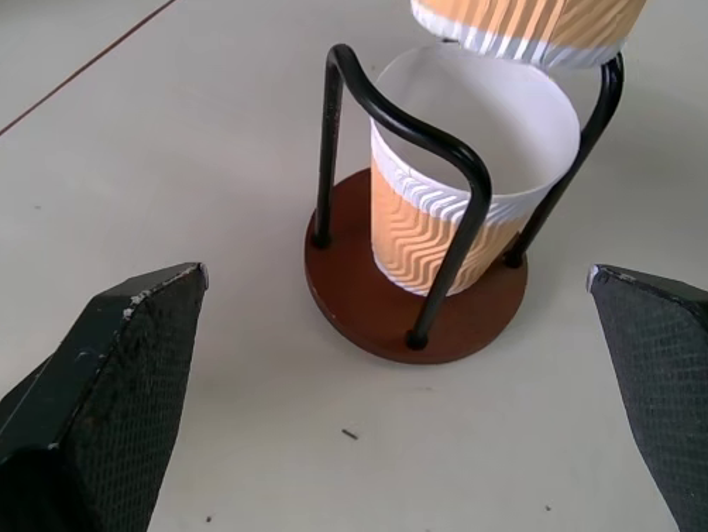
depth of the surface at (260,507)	20.7 centimeters
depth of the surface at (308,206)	27.4 centimeters
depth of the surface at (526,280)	25.5 centimeters
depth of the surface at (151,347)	7.7 centimeters
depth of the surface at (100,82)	30.3 centimeters
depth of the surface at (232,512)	20.5 centimeters
